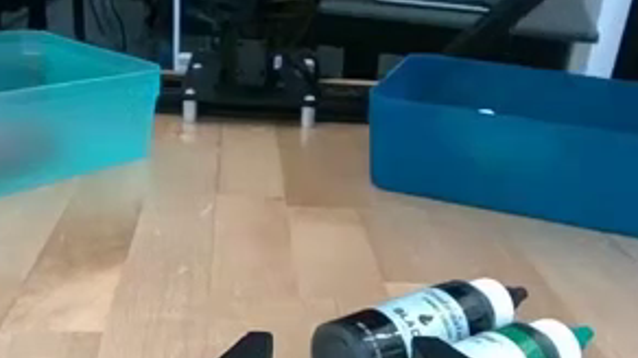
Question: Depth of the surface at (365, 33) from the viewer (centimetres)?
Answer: 93.3 cm, roughly.

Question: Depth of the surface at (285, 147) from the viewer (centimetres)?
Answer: I'd say 59.7 cm.

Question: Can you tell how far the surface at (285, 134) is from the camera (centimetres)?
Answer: Maybe 63.0 cm.

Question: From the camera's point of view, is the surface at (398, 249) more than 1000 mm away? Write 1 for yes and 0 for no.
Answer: 0

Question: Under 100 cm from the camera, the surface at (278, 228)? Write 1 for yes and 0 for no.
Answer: 1

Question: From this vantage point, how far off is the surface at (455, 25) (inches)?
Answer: The depth is 35.3 in.

